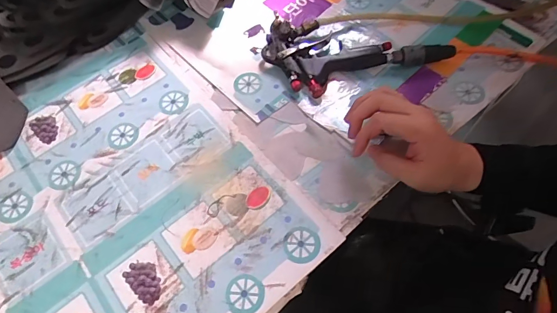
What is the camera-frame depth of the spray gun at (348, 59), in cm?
52.5
